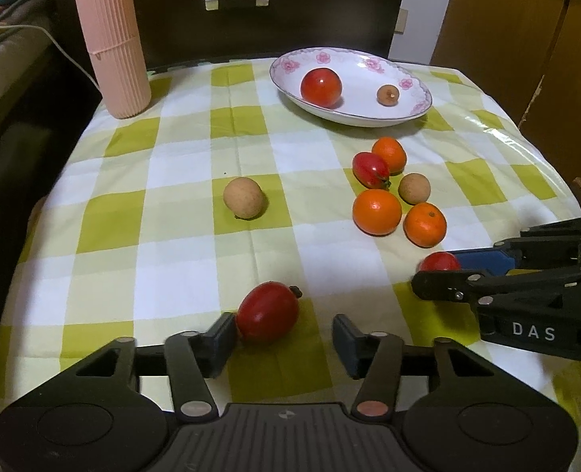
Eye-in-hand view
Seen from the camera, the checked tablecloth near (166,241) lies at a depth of 19.9 centimetres.
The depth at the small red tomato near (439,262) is 17.2 centimetres.
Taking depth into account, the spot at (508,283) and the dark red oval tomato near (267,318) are 12.0 centimetres apart.
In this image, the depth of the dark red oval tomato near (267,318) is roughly 14.8 centimetres.
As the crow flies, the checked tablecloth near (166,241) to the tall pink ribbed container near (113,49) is 21.6 centimetres.
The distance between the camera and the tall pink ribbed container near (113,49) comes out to 21.9 centimetres.
